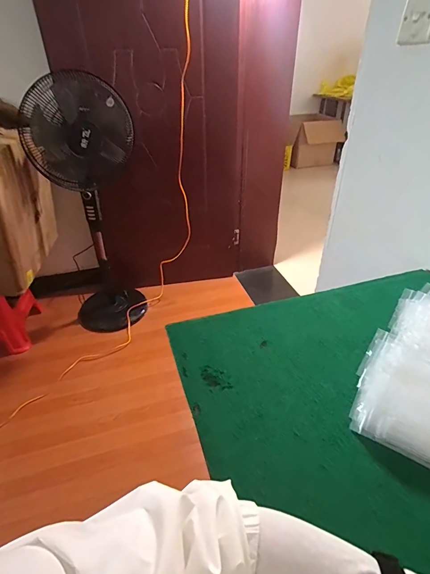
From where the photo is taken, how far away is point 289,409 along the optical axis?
18.50 inches

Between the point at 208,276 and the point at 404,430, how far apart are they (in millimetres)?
1600

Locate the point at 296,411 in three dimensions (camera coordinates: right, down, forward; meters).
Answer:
(0.116, 0.176, 0.466)

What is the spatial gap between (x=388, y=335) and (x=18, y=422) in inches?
52.30

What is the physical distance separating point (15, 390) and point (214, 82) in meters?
1.553

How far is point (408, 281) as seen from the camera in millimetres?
705

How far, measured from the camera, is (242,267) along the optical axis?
2015 mm

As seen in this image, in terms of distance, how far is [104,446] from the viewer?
1.214 m

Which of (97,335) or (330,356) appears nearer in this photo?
(330,356)

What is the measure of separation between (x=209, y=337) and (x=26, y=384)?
1.170 metres

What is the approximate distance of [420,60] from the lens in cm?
71.6

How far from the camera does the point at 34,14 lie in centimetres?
111.6

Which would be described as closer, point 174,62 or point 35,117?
point 35,117

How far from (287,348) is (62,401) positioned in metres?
1.129

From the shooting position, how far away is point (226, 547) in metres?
0.271

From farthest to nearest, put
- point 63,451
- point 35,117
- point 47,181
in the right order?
point 47,181, point 63,451, point 35,117

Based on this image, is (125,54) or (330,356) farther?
(125,54)

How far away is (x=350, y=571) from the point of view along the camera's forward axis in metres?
0.275

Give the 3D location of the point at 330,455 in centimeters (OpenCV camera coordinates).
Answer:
(14.7, 21.4, 41.8)

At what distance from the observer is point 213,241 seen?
6.154 feet

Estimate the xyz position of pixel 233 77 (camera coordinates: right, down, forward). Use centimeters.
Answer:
(7.9, -91.0, 143.4)

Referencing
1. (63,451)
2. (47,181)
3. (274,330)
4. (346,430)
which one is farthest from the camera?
(47,181)

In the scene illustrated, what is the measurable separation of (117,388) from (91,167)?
35.27 inches
